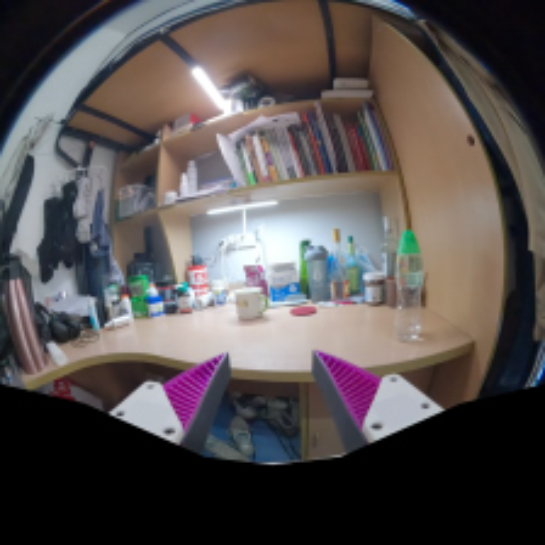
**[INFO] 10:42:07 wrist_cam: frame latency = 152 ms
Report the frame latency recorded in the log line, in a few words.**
152 ms

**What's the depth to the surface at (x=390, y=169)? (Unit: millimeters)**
614

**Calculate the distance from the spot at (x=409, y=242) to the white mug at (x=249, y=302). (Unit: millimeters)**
501

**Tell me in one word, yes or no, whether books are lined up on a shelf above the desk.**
Yes

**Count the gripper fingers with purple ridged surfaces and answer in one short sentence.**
There are two gripper fingers with purple ridged surfaces.

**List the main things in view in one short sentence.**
A wooden desk, a mug, several bottles, a clear bottle with a green top, shelves of books, lights and hanging clothes are in view.

